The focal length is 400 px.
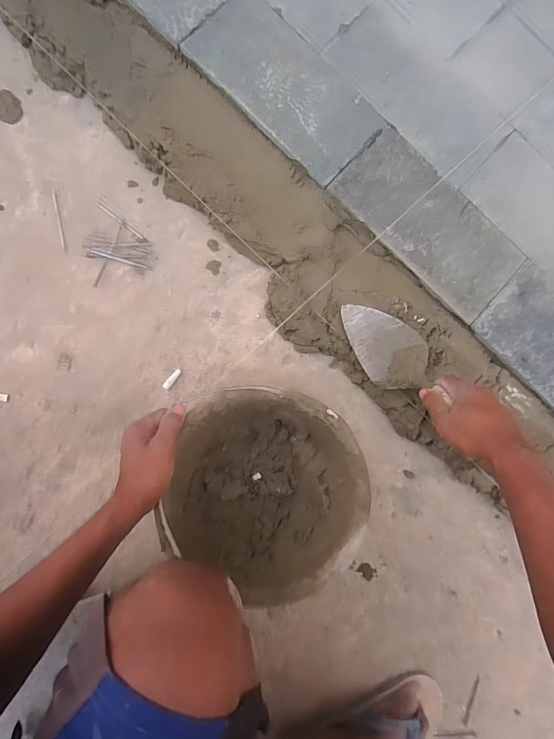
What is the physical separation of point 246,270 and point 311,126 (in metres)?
0.237

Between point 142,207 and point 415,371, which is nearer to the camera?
point 415,371

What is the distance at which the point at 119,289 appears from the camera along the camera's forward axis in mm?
633

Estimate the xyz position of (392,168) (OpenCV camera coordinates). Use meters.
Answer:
(0.178, -0.310, 0.623)

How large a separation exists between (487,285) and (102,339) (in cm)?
60.5

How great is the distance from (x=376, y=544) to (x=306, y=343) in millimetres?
345

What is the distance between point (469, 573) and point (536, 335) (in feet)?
1.311

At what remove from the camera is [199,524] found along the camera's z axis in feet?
1.731

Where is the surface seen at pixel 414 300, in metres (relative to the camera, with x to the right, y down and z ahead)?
(0.216, -0.108, 0.631)

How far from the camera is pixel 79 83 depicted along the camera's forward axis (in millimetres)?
625

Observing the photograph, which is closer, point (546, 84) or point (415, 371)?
point (415, 371)

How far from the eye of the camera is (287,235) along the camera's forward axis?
0.619m

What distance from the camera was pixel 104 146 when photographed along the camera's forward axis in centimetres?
64.6

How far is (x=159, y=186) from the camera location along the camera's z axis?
0.651 m

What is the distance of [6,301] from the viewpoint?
0.616 m

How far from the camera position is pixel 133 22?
24.46 inches

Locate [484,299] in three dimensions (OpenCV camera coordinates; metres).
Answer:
(0.322, -0.109, 0.626)

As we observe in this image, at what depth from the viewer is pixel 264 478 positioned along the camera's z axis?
1.962 feet

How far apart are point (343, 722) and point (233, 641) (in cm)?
48.6

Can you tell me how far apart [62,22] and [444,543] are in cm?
101.2
